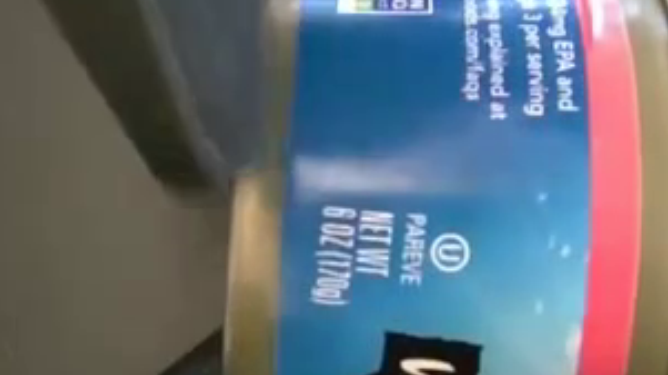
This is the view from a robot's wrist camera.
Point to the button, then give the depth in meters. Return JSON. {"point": null, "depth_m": null}
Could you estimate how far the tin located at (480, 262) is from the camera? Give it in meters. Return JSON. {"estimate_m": 0.06}
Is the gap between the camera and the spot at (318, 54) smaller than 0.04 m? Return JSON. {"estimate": false}
